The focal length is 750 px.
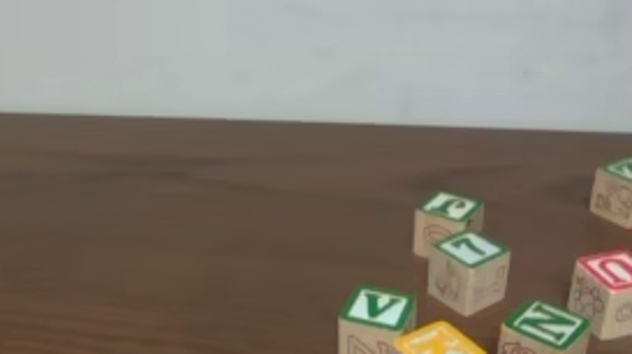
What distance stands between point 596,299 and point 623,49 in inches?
10.35

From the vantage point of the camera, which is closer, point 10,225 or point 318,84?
point 10,225

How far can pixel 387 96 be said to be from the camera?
62.0 cm

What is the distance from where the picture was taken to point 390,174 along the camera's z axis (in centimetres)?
54.9

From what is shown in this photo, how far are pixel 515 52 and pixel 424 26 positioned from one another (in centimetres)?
6.9

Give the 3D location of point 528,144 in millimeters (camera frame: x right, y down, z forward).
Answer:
(157, -23, 587)

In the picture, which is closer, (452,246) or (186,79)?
(452,246)

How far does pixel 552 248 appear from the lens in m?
0.46

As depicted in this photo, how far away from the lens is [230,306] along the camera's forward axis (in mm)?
409

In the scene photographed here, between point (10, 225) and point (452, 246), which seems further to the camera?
point (10, 225)

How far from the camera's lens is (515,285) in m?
0.42

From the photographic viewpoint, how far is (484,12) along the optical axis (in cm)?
58.1

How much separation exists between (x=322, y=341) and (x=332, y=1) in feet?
1.00

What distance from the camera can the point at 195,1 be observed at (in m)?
0.61

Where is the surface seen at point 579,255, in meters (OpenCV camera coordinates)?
(0.150, 0.047, 0.451)

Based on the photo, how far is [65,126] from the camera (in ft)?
2.13

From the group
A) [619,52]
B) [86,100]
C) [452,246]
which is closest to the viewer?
[452,246]

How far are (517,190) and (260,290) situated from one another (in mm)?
200

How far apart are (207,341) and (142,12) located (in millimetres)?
338

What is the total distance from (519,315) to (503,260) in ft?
0.17

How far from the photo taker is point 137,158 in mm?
585

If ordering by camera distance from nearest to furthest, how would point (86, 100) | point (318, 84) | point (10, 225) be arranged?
point (10, 225)
point (318, 84)
point (86, 100)

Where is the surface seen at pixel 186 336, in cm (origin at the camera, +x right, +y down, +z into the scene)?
(-6.8, 8.4, 38.4)
